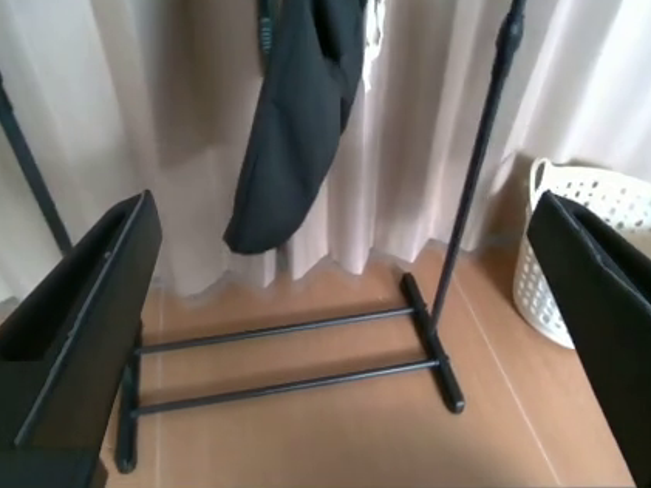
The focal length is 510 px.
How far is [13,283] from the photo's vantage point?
1314mm

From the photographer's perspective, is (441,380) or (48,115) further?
(441,380)

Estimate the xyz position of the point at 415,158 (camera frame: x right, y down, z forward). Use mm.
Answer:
(220, -215, 1261)

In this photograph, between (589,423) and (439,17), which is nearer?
(439,17)

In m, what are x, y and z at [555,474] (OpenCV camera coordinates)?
(0.507, 0.510, 1.135)

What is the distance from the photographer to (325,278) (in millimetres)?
1500

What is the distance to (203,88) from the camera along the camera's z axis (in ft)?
3.493

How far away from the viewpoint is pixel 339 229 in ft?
4.607

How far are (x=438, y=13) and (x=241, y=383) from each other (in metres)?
0.955

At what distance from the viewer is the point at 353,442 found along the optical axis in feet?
3.834

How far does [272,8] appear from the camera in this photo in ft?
3.003

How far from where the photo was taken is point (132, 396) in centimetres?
120.2

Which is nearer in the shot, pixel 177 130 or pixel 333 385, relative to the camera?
pixel 177 130

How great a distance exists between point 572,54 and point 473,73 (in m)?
0.226

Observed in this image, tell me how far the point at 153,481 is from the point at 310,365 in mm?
444

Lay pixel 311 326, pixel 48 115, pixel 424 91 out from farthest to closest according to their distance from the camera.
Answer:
pixel 311 326 → pixel 424 91 → pixel 48 115

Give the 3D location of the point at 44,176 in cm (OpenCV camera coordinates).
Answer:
(-63.4, -15.2, 110.8)

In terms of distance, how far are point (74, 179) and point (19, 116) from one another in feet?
0.555

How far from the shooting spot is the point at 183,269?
4.386ft

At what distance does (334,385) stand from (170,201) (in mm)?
600

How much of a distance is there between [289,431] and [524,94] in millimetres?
957

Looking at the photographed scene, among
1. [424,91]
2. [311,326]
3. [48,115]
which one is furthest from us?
[311,326]

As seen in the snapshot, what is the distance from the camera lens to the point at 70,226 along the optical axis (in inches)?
47.69
